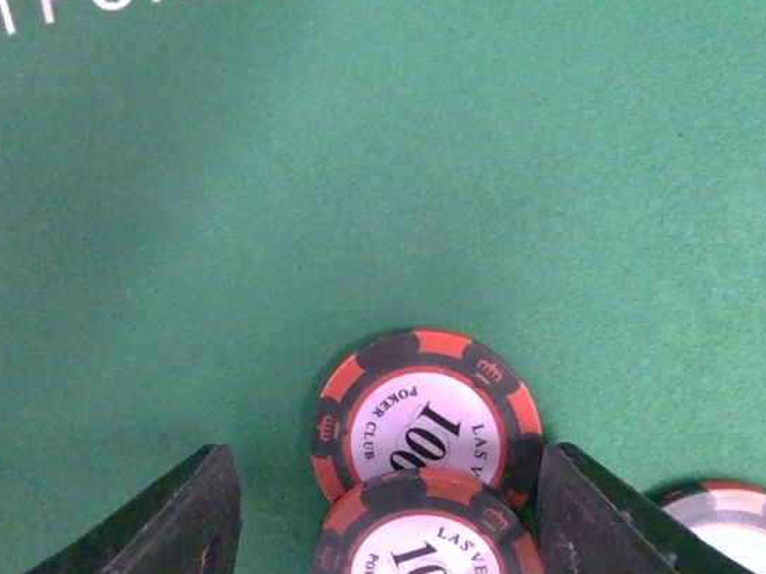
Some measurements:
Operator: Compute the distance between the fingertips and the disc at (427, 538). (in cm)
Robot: That's about 1.2 centimeters.
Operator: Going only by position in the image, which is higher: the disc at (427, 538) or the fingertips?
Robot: In the image, the fingertips appear higher than the disc at (427, 538).
